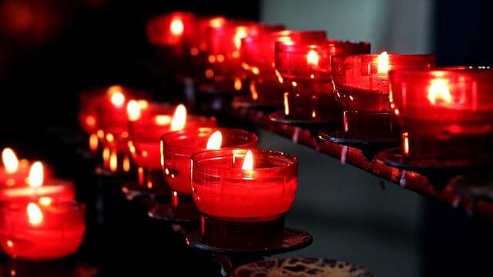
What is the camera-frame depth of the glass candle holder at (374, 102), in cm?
106.9
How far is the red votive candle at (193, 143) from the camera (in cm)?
114.1
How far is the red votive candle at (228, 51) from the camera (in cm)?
140.2
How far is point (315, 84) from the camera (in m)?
1.16
